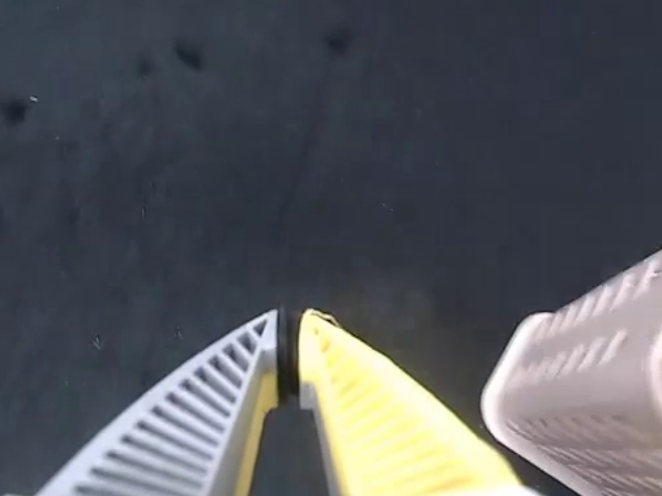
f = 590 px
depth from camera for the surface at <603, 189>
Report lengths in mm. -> approximately 344 millimetres
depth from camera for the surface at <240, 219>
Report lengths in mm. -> approximately 327 millimetres
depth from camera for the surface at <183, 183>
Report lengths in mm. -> approximately 332 millimetres
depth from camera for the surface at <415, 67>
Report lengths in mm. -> approximately 361 millimetres
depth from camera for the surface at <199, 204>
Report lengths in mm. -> approximately 328 millimetres
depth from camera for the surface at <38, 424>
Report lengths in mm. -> approximately 290 millimetres
